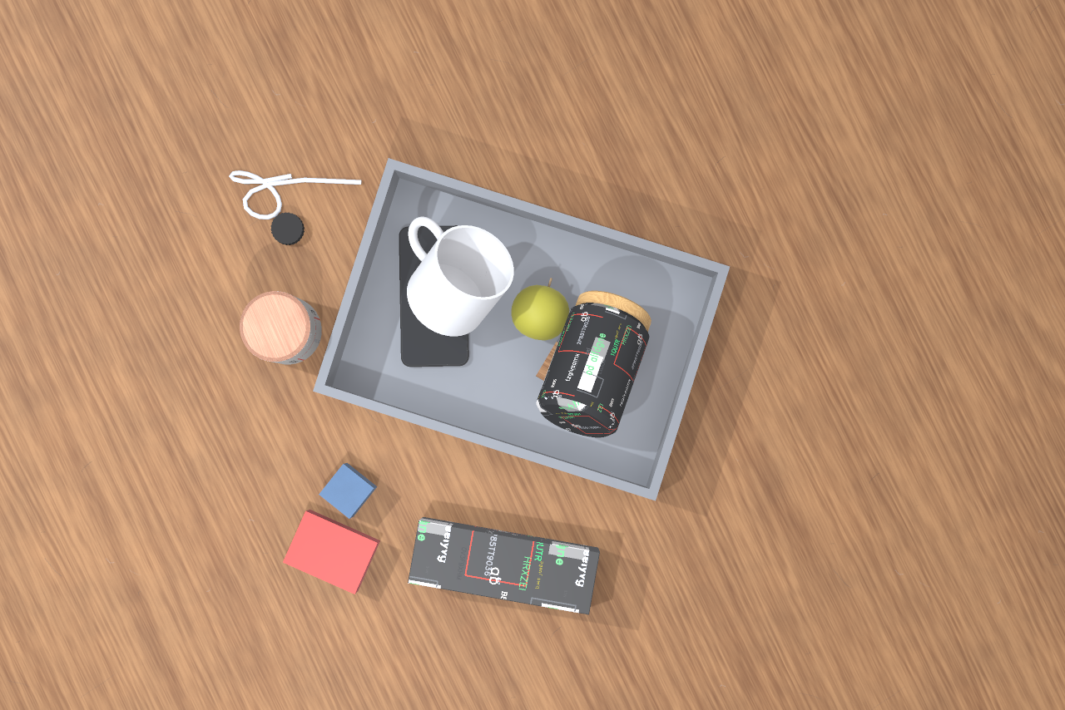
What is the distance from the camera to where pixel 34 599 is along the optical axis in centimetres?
211.4

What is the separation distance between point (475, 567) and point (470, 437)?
137 mm

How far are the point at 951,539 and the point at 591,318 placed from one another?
47.0 cm

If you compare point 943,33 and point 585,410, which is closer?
point 585,410

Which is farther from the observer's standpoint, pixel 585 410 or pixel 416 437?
pixel 416 437

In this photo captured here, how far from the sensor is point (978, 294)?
6.945ft

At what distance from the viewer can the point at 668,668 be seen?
2106 mm

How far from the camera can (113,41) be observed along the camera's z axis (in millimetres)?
2133

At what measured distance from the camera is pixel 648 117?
6.975ft

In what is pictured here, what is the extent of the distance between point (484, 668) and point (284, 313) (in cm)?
44.8

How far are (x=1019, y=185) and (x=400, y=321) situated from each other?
694mm

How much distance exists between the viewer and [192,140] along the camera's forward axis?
2.129 metres

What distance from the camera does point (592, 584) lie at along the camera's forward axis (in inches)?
80.18

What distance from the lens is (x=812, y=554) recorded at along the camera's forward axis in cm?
210.9

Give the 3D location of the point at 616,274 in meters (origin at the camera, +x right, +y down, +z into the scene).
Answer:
(0.093, -0.088, 2.118)

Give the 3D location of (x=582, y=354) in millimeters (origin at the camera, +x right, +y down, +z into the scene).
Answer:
(52, 0, 2007)

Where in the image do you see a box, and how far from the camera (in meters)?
(504, 565), 2.038 meters
